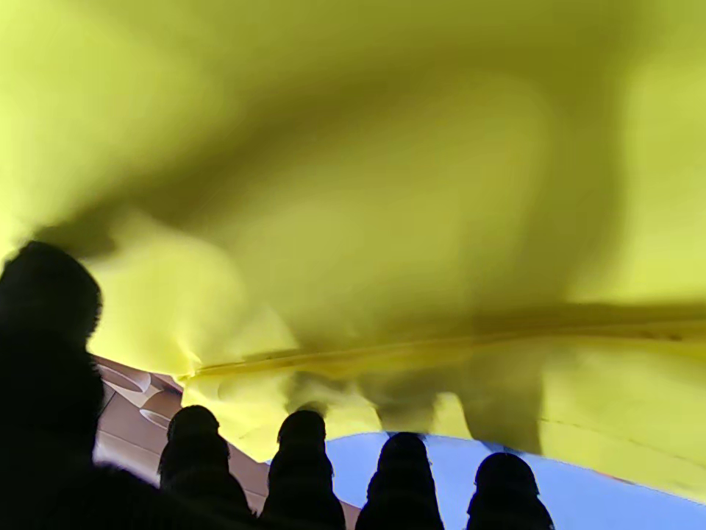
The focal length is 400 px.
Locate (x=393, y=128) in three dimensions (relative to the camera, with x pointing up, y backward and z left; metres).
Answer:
(0.027, -0.082, -0.008)

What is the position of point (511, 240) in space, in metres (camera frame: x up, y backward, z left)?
(0.005, -0.092, -0.035)

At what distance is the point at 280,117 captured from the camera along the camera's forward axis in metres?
0.083

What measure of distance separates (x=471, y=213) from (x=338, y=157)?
32mm

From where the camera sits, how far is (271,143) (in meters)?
0.087

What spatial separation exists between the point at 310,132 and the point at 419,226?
1.26 inches

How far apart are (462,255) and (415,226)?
0.013 meters

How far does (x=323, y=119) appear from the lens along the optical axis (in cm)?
8.3

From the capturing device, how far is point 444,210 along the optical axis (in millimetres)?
91

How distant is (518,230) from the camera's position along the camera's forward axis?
0.298 feet

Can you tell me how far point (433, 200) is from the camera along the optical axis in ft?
0.296

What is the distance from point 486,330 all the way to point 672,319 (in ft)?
0.130

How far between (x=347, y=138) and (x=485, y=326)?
6.0 centimetres

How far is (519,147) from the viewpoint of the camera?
0.266 ft

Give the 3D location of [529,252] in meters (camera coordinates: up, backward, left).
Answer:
(0.003, -0.093, -0.039)

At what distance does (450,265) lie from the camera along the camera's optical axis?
99 mm

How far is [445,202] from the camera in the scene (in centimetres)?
9.0
